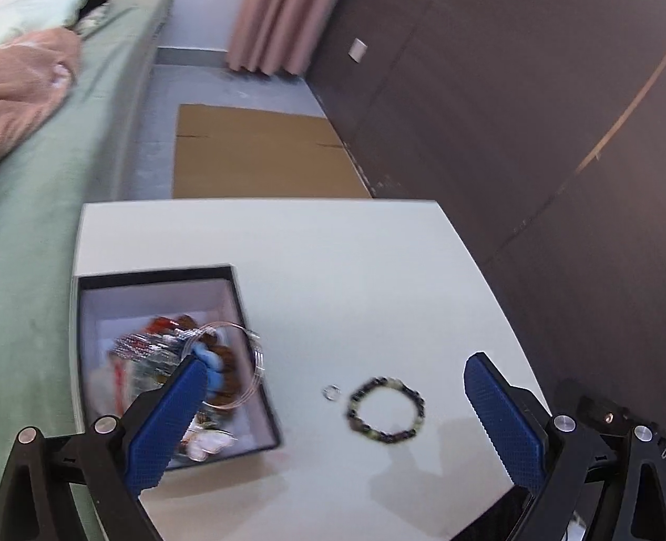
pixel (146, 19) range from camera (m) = 0.570
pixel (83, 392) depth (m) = 0.124
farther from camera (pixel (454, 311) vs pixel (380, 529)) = pixel (454, 311)
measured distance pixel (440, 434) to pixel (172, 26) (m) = 1.793
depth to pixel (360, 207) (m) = 0.377
